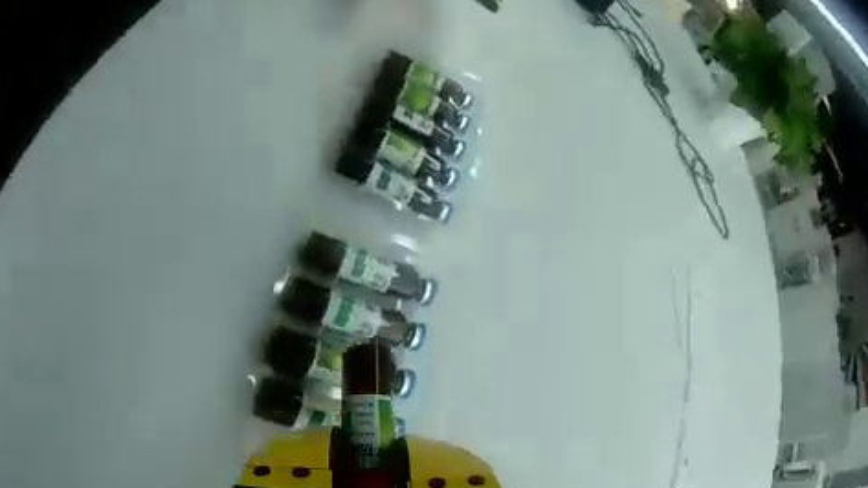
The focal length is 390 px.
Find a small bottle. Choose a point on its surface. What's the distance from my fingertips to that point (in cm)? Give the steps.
Where the fingertips would meet: pixel (412, 403), depth ≈ 12.8 cm
Small bottle: pixel (375, 178), depth ≈ 20.2 cm
Ahead = object depth - fingertip depth = 20.2 - 12.8 = 7.4 cm
Right of the fingertips ≈ -1.4 cm
Down from the fingertips ≈ -9.1 cm
Distance = sqrt(ahead^2 + right^2 + down^2) = sqrt(7.4^2 + (-1.4)^2 + (-9.1)^2) = 11.8 cm
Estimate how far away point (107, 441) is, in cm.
12.7
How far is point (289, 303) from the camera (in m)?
0.181
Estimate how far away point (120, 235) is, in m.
0.160
